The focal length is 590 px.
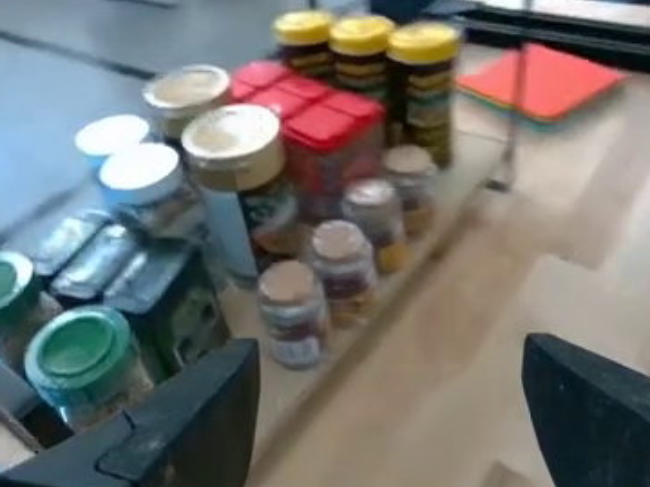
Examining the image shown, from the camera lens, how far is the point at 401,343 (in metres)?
0.414

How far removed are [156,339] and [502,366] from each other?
0.740 ft

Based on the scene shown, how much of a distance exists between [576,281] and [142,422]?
0.422m

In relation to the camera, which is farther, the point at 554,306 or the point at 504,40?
the point at 504,40

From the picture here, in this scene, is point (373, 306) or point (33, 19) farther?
point (33, 19)

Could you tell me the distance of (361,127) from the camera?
15.90 inches

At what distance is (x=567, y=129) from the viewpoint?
1.921ft

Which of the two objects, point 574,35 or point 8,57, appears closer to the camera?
point 574,35

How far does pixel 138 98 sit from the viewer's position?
2.653 m

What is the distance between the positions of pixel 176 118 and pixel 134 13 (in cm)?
349.9

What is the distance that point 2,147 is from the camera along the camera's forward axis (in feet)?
8.144

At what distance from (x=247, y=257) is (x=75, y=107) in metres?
2.610

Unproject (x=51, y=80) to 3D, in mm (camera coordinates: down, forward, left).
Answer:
(-806, 2929, 1354)

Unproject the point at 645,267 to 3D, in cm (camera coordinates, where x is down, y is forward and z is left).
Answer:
(1.8, 43.7, -24.2)

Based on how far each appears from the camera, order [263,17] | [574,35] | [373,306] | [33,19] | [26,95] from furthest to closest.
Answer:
[33,19] → [263,17] → [26,95] → [574,35] → [373,306]

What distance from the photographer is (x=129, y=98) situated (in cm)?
266.6

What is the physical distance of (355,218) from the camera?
1.232ft

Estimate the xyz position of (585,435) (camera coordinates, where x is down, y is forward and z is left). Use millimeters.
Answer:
(27, 82, -37)

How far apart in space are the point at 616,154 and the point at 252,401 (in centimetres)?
54.1

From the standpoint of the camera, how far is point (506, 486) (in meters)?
0.329

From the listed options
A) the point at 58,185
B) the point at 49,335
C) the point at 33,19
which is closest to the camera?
the point at 49,335

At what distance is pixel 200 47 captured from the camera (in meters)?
2.998

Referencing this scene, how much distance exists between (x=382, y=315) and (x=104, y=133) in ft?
0.753
